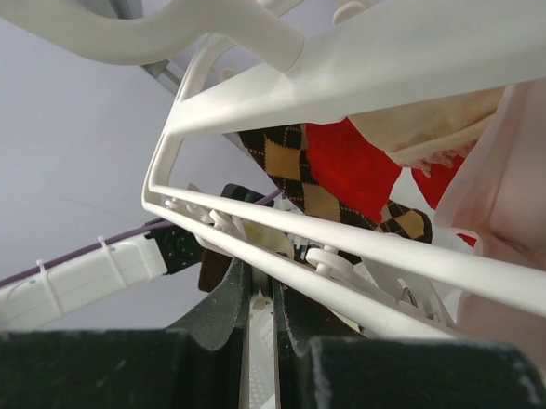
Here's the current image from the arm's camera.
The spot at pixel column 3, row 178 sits 58.5 centimetres from the camera.
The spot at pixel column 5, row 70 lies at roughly 54.1 centimetres from the camera.
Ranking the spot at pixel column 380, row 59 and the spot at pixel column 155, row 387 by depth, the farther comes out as the spot at pixel column 380, row 59.
